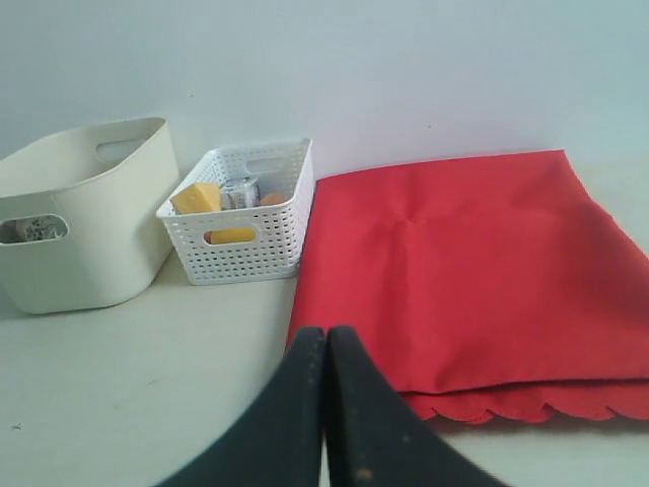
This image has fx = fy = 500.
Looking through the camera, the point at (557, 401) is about 32.3 cm away.
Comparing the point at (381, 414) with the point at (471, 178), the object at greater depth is the point at (471, 178).
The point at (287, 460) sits 6.6 cm from the camera.
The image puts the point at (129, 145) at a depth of 69.2 cm.
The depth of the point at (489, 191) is 59.2 cm.
